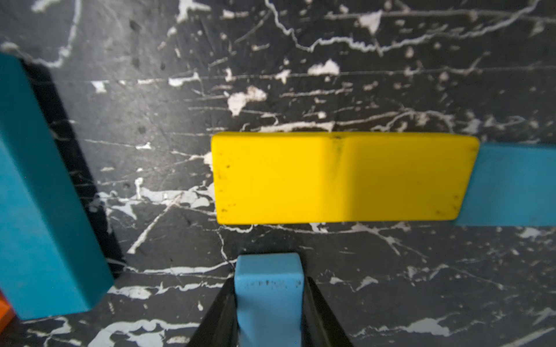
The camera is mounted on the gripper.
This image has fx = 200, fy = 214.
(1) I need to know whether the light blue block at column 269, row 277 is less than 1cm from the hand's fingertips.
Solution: no
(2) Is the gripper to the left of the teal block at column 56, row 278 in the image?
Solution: no
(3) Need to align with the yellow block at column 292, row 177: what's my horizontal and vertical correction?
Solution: right: 0.7cm, up: 5.8cm
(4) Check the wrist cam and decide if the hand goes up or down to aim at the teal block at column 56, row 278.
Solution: up
